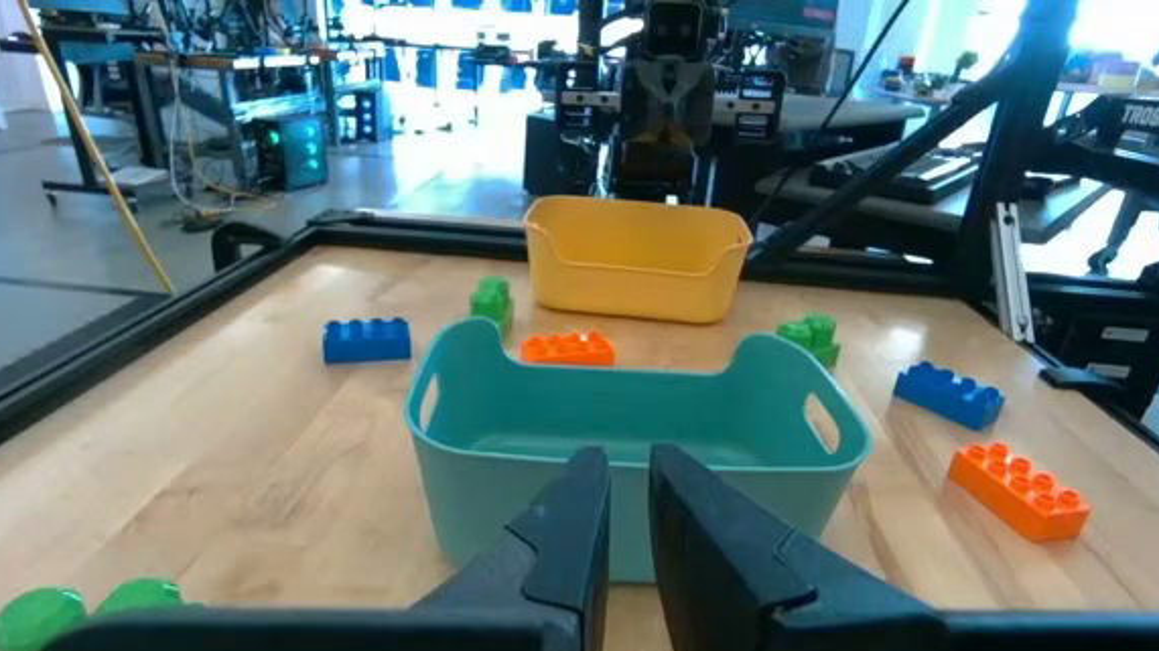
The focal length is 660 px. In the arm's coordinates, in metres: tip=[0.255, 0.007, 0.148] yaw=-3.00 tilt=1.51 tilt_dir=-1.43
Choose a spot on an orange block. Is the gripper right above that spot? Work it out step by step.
Orange block: pixel (1044, 510)
Where the gripper would land: below the picture
Error right in the picture ≈ 0.250 m
Error up in the picture ≈ 0.194 m
Picture right, in the arm's axes = (cos(yaw), sin(yaw)) = (cos(-3.00), sin(-3.00)) = (-0.990, -0.141)
Picture up, in the arm's axes = (-sin(yaw), cos(yaw)) = (0.141, -0.990)
Move = error right · picture right + error up · picture up = 0.250 · (-0.990, -0.141) + 0.194 · (0.141, -0.990) = (-0.220, -0.227) m
Goal = tip + move = (0.255, 0.007) + (-0.220, -0.227) = (0.035, -0.220) m
Distance to move = √((-0.220)² + (-0.227)²) = 0.316 m
Lined up (within 0.02 m)? 0.316 ≥ 0.02, so no
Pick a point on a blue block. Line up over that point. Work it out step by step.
Blue block: pixel (959, 398)
Where the gripper would land: below the picture
Error right in the picture ≈ 0.272 m
Error up in the picture ≈ 0.321 m
Picture right, in the arm's axes = (cos(yaw), sin(yaw)) = (cos(-3.00), sin(-3.00)) = (-0.990, -0.141)
Picture up, in the arm's axes = (-sin(yaw), cos(yaw)) = (0.141, -0.990)
Move = error right · picture right + error up · picture up = 0.272 · (-0.990, -0.141) + 0.321 · (0.141, -0.990) = (-0.224, -0.356) m
Goal = tip + move = (0.255, 0.007) + (-0.224, -0.356) = (0.031, -0.349) m
Distance to move = √((-0.224)² + (-0.356)²) = 0.421 m
Already lined up (within 0.02 m)? 0.421 ≥ 0.02, so no
